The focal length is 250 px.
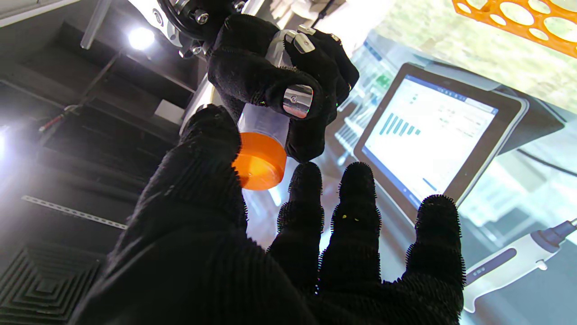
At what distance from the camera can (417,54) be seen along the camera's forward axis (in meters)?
0.86

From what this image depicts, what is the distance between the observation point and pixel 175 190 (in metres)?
0.07

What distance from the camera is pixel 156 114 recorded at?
4.23 metres

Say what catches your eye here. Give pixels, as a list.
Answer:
- clear test tube [266,124]
- orange cap [261,164]

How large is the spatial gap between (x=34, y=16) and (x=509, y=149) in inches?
194.09

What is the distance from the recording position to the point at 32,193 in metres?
2.29

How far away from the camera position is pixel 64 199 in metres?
2.44

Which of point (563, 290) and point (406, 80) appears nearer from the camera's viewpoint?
point (563, 290)

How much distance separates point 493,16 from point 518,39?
140 mm

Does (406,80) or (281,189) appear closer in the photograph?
(406,80)

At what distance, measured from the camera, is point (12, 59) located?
3055mm

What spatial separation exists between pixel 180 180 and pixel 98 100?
13.909 feet

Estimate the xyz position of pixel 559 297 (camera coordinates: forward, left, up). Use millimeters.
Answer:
(408, -466, -231)

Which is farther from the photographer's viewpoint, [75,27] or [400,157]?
[75,27]

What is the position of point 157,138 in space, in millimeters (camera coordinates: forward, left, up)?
(3756, 1961, 351)

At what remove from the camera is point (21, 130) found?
8.649 feet

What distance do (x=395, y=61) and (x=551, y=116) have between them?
1.688ft

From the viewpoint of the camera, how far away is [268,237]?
1.04 metres
